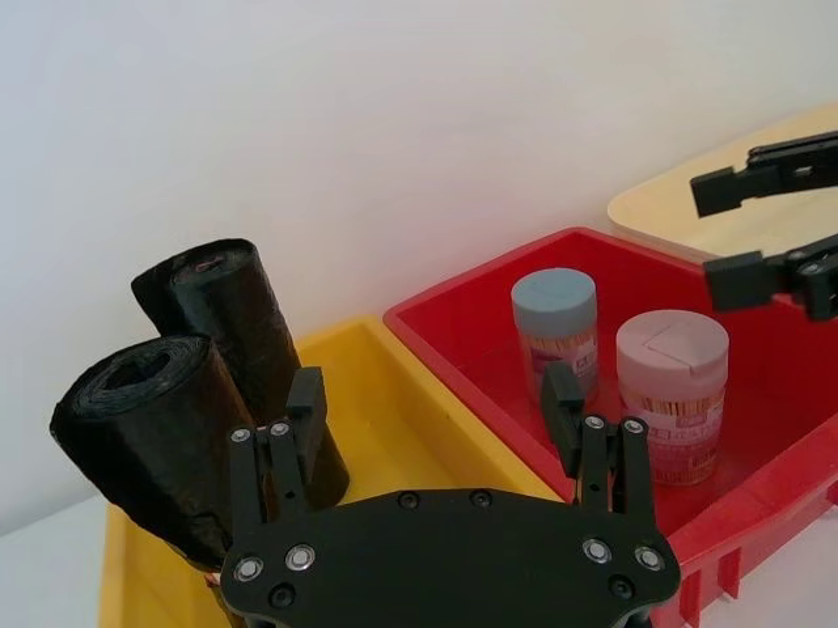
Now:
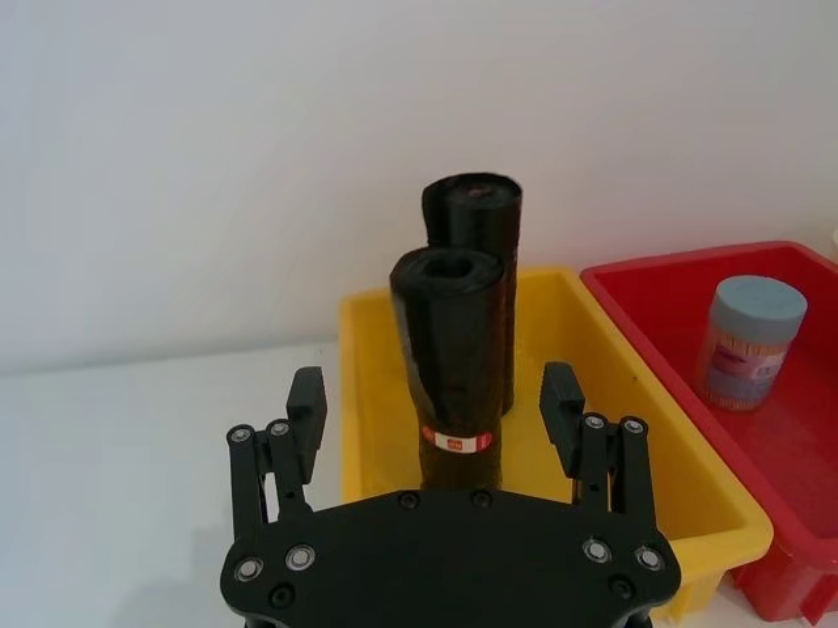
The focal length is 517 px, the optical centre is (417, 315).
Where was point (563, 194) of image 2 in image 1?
[340, 240]
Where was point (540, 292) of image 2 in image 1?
[349, 349]
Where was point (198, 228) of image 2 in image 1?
out of view
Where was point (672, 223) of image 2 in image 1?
[462, 240]
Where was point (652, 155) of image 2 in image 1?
[417, 179]
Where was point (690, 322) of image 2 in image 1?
[513, 331]
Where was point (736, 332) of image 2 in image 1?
[541, 332]
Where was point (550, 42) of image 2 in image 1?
[266, 90]
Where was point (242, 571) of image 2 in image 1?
on the gripper
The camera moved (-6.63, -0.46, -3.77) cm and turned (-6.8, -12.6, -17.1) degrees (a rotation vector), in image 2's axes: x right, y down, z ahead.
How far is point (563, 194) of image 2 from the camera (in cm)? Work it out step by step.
Match in image 1: (340, 240)
Lens distortion: small
Without the rotation = (340, 240) rotated by (6.8, 12.6, 17.1) degrees = (488, 174)
Parallax in x = 488 - 563 = -75 px
Pixels from centre = 488 - 417 = 71 px
Depth = (focal length * move right - pixels from centre * move ahead) / parallax = (517 * (-6.63) - 71 * (-3.77)) / (-75) = (-3427.71 - (-267.67)) / (-75) = -3160.04 / (-75) = 42.1 cm
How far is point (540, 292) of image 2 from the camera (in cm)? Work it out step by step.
Match in image 1: (349, 349)
Lens distortion: small
Without the rotation = (349, 349) rotated by (6.8, 12.6, 17.1) degrees = (464, 284)
Parallax in x = 464 - 540 = -76 px
Pixels from centre = 464 - 417 = 47 px
Depth = (focal length * move right - pixels from centre * move ahead) / parallax = (517 * (-6.63) - 47 * (-3.77)) / (-76) = (-3427.71 - (-177.19)) / (-76) = -3250.52 / (-76) = 42.8 cm
